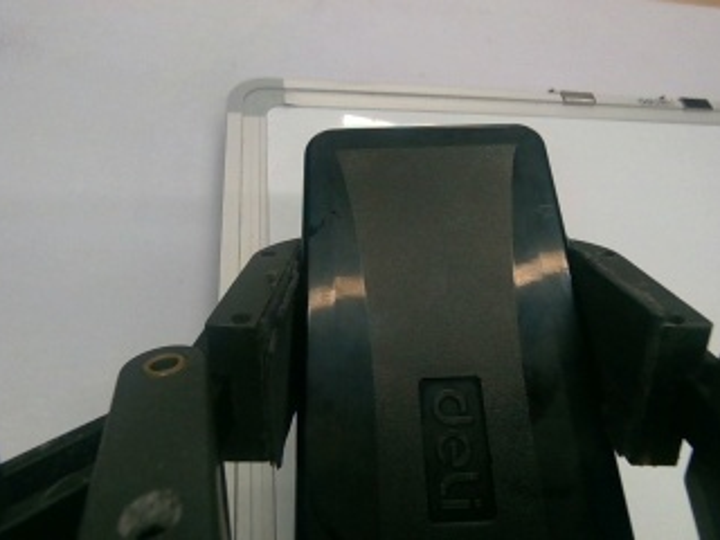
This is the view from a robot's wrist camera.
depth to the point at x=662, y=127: 253 mm
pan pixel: can't see any pan
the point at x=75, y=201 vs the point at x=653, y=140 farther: the point at x=653, y=140
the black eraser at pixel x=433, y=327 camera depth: 82 mm
